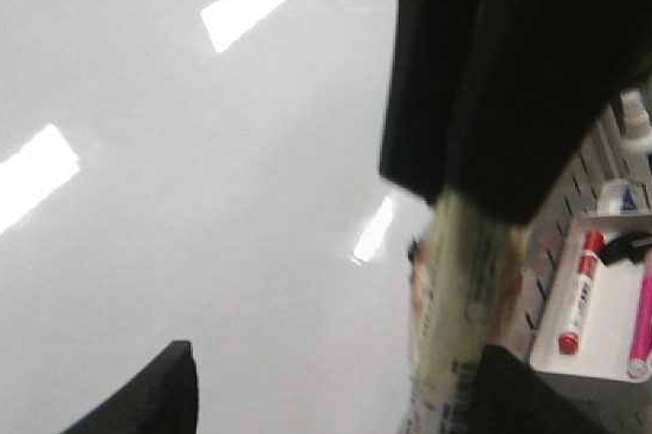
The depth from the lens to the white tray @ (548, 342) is 470 millimeters.
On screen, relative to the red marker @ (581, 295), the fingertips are lower.
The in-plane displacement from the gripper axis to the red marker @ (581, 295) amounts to 216 millimeters right and 167 millimeters down.
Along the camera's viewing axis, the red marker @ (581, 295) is 503 millimeters out.
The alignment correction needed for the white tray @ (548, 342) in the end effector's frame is 175 millimeters right and 186 millimeters down.
